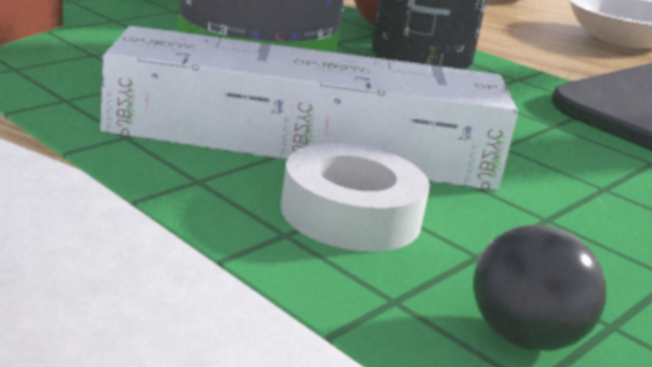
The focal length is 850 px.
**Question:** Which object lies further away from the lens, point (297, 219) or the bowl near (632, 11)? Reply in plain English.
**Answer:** The bowl near (632, 11) lies farther out.

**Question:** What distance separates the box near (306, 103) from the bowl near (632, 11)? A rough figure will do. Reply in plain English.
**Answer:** That's roughly 42 cm.

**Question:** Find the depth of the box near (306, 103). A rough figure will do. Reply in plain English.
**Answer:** I'd say 38 cm.

